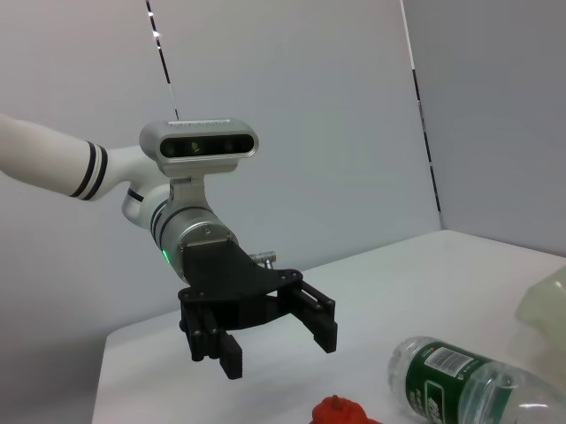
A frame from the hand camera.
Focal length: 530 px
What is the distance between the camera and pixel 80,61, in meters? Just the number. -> 0.803
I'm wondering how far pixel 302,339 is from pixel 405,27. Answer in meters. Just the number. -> 0.561
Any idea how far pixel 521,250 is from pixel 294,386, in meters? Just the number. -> 0.417
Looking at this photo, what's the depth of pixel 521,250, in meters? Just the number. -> 0.762
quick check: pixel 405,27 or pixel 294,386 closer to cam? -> pixel 294,386
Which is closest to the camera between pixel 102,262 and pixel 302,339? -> pixel 302,339
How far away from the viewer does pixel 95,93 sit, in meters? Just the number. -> 0.813
